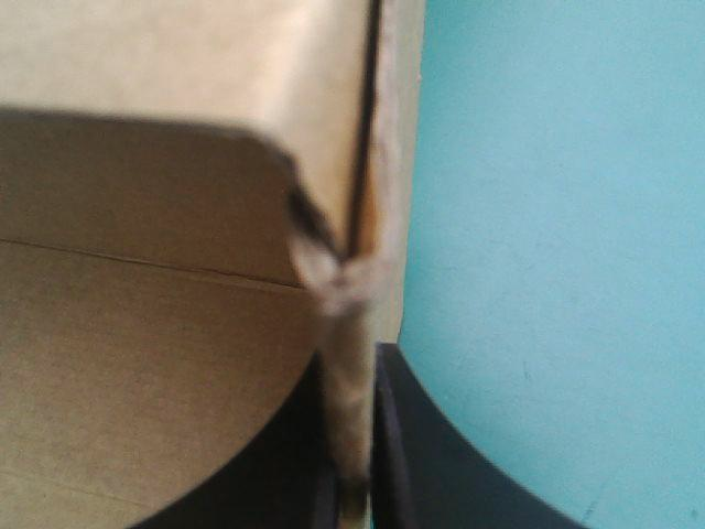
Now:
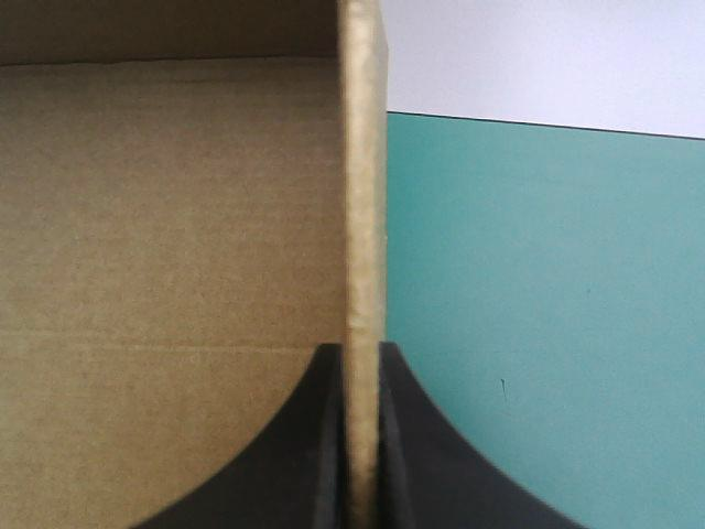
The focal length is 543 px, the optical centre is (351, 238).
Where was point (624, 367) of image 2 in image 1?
out of view
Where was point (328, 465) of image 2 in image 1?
on the gripper
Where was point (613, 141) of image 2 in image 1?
out of view
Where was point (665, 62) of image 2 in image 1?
out of view
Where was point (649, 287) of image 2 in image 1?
out of view
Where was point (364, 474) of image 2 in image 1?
moved
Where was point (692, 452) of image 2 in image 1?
out of view
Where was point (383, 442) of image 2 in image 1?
on the gripper
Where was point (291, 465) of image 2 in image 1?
on the gripper
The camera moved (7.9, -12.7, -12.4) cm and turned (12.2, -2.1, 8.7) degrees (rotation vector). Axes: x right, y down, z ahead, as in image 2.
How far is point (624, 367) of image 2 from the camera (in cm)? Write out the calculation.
In image 1: out of view, so can't triangulate
Depth by eye ≈ 35.1 cm
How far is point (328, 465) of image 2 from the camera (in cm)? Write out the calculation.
In image 1: it moves with the camera, so can't triangulate
Depth by eye ≈ 7.4 cm
